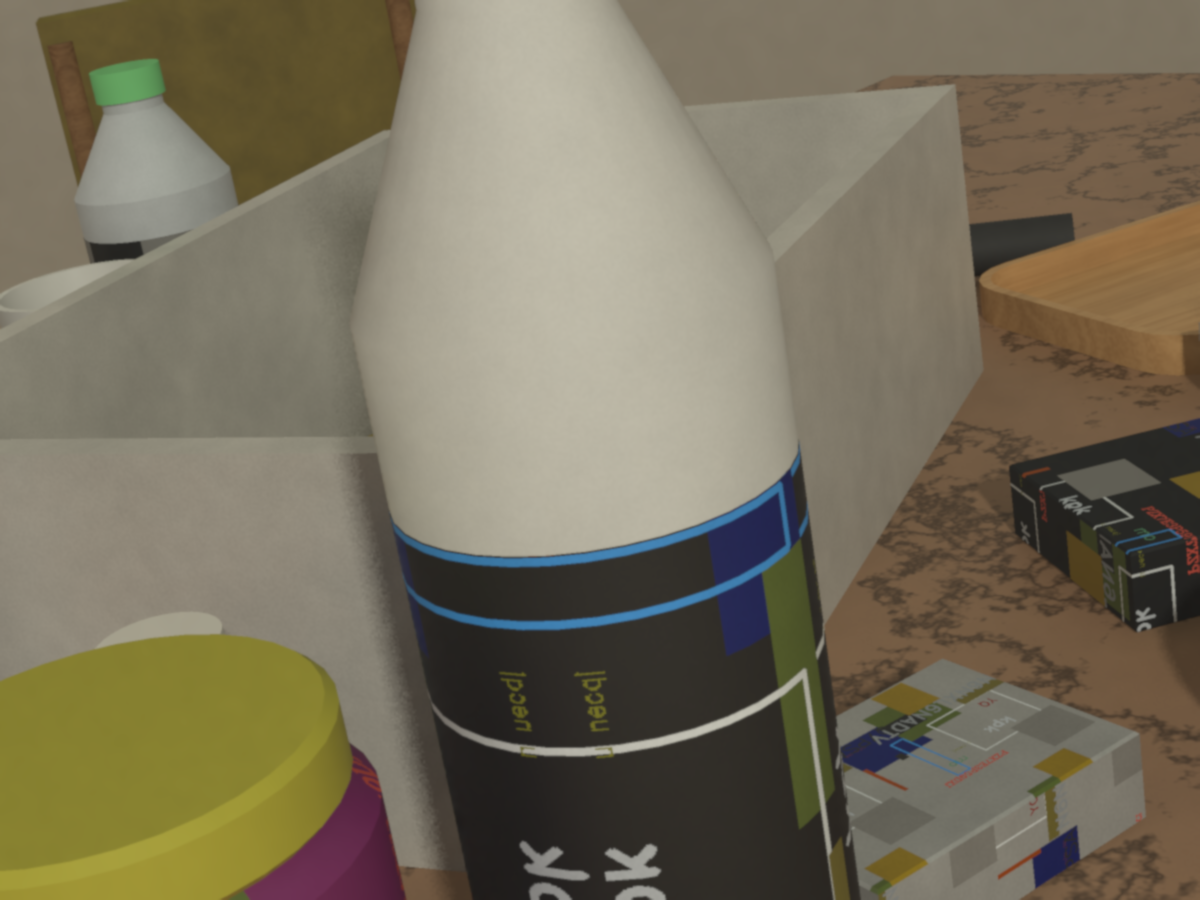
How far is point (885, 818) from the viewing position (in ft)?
1.539

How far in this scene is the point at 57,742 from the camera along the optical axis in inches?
12.73

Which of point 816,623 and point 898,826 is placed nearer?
point 816,623

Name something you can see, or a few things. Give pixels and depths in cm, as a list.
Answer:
- box [980, 787]: 47.5 cm

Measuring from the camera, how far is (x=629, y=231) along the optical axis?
31.9 cm

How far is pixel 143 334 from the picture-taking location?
0.712 m

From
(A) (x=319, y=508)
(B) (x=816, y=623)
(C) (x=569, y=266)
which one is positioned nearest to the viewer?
(C) (x=569, y=266)

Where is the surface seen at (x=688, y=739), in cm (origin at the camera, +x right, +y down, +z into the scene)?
(1.5, 5.0, 34.3)

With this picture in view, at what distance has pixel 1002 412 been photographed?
2.538 feet

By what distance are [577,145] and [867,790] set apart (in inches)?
8.69

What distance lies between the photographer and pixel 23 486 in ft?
1.746

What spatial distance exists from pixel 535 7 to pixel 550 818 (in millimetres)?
140

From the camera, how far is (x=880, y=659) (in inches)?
23.56

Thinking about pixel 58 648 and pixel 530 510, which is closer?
pixel 530 510

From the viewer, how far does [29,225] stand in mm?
3543

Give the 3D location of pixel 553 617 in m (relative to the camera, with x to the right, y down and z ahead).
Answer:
(-0.008, 0.028, 0.334)

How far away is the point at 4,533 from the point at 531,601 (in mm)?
257
